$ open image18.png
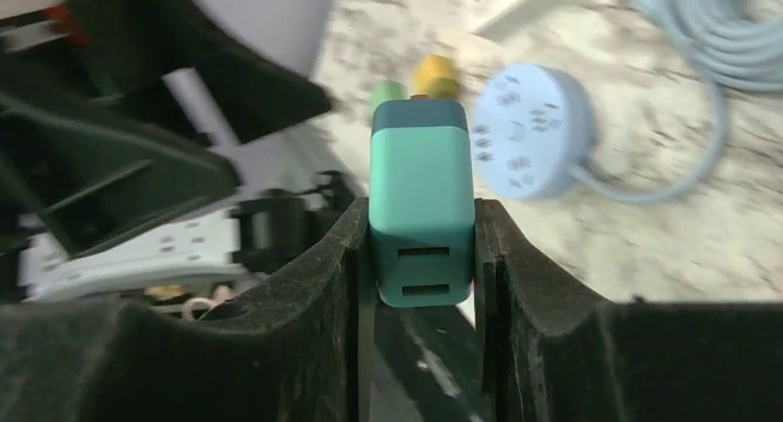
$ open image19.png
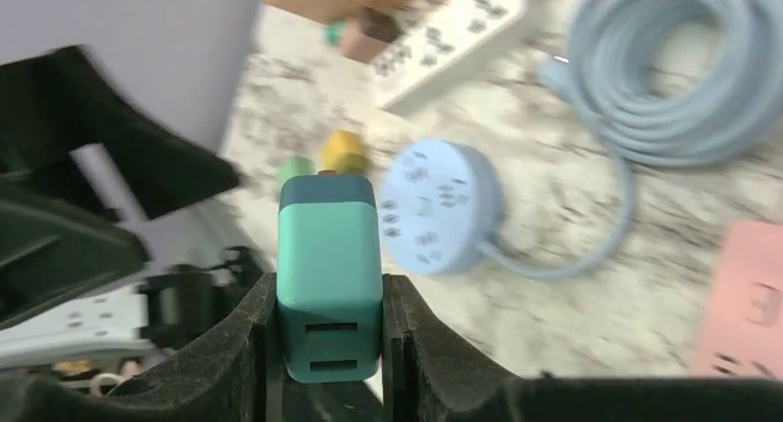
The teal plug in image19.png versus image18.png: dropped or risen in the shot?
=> dropped
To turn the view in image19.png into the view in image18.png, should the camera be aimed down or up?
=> down
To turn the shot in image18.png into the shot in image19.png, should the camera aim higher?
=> yes
